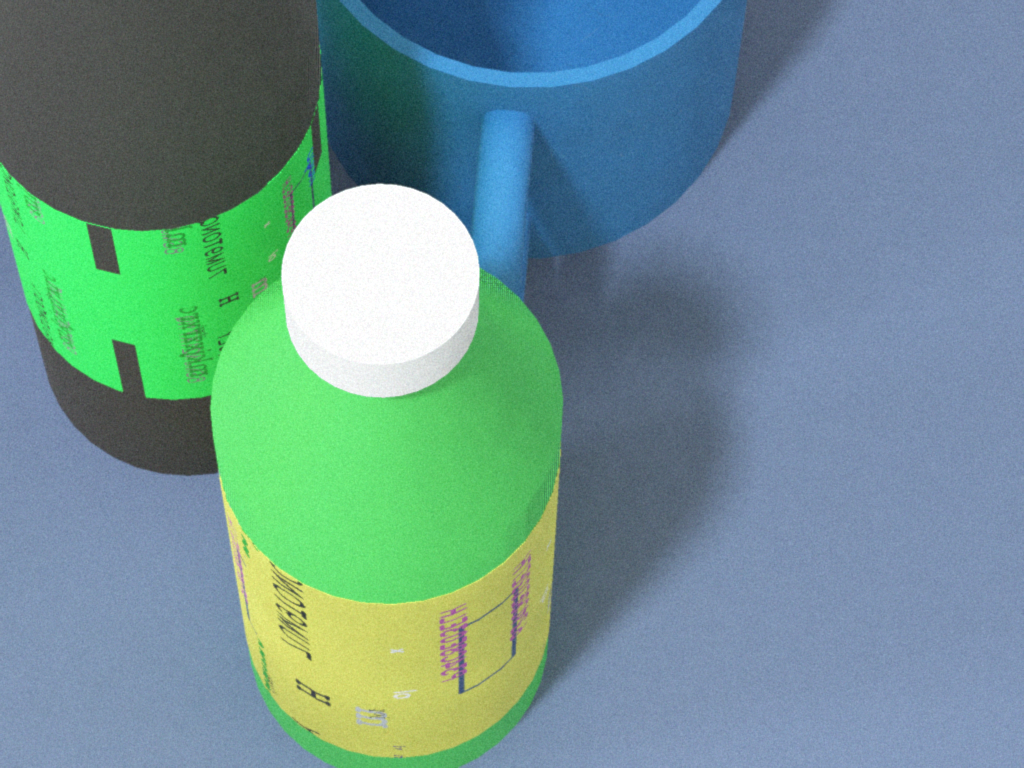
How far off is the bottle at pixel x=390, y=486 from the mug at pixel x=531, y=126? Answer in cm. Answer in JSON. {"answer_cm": 12.5}
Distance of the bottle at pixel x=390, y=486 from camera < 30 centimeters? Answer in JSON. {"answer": false}
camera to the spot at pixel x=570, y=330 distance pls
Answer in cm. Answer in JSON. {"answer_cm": 75.3}
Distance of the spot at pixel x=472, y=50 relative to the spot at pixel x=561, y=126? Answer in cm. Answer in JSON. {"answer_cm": 7.3}
